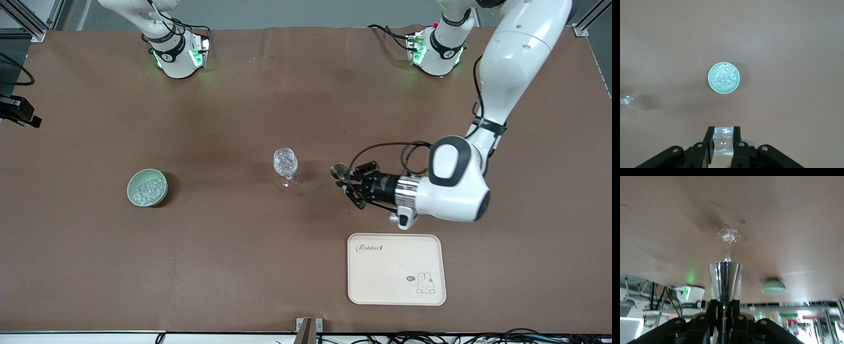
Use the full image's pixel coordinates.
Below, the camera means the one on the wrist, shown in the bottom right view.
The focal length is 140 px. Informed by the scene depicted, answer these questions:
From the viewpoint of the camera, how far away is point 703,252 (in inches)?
20.17

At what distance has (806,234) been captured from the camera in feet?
1.290

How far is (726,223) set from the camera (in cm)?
36.5

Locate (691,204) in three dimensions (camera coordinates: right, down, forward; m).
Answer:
(-0.097, -0.132, 0.314)

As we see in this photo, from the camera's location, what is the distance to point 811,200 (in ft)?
0.959

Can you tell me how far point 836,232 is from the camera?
384mm

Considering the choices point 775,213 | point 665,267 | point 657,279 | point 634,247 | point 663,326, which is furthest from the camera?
point 657,279

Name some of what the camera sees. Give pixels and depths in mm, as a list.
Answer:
- cup [724,279]: 142 mm

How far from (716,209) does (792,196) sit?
0.567 feet

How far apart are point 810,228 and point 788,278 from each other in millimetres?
427

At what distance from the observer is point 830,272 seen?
0.649 m

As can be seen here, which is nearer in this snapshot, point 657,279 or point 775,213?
point 775,213

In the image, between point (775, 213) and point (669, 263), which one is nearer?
point (775, 213)

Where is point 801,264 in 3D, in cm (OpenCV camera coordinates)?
(29.3, 1.2, 57.6)

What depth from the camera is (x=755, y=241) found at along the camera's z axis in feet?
1.423

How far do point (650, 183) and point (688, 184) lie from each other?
76 millimetres

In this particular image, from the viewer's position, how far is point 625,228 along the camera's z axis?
1.297ft
